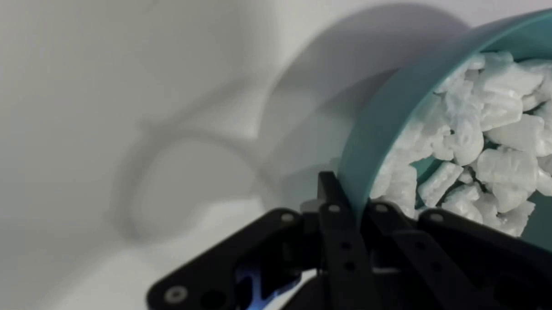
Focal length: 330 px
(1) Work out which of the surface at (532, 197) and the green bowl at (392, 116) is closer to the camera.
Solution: the green bowl at (392, 116)
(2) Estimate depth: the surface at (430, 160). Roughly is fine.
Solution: 193mm
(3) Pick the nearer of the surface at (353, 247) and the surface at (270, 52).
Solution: the surface at (353, 247)
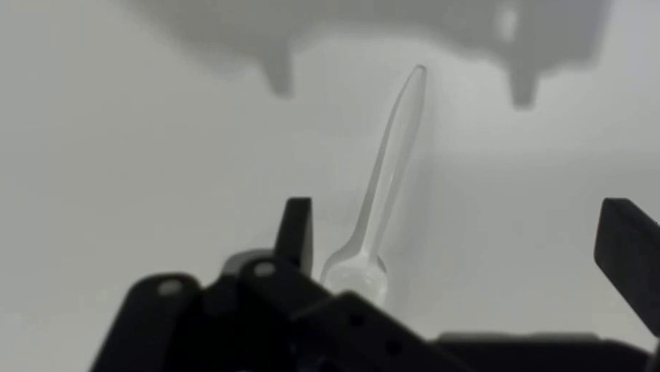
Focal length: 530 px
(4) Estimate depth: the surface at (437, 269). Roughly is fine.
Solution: 258mm
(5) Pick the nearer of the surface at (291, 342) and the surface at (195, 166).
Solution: the surface at (291, 342)
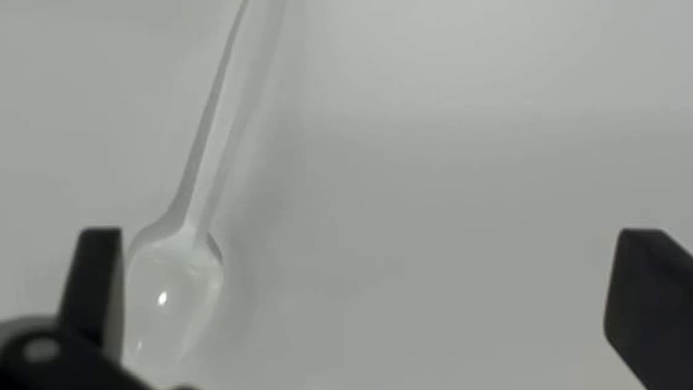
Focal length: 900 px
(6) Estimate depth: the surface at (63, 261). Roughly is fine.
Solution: 288mm
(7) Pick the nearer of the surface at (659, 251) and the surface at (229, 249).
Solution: the surface at (659, 251)
